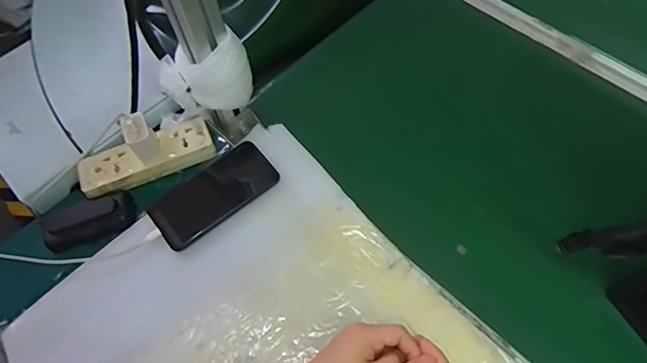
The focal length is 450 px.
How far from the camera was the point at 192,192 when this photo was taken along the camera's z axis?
694 millimetres

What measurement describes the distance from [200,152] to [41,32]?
365 mm

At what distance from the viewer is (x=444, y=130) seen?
77.5cm

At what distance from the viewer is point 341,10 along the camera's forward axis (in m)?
0.791

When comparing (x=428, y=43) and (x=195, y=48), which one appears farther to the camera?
(x=428, y=43)

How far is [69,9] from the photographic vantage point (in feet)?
2.406

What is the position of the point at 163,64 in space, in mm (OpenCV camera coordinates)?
(-179, -131, 506)

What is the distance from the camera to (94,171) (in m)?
0.582

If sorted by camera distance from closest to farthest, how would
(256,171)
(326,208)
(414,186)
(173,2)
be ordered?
(173,2) < (326,208) < (256,171) < (414,186)

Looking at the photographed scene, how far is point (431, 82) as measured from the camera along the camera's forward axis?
2.431 feet

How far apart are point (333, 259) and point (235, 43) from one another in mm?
266

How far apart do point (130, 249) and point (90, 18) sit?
403 mm

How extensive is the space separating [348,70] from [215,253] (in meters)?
0.354

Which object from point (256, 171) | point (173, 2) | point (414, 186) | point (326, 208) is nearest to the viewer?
point (173, 2)

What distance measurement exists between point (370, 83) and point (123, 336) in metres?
0.499

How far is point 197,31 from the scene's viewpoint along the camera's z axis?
0.467 meters

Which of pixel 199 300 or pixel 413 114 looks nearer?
pixel 199 300

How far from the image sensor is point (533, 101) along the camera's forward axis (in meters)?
0.726

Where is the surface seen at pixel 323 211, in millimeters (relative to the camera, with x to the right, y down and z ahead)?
(0, 36, 554)

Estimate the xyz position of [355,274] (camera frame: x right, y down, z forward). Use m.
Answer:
(0.037, 0.106, 0.516)

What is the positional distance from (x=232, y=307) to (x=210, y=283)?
0.129 ft

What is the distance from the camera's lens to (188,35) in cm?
46.9
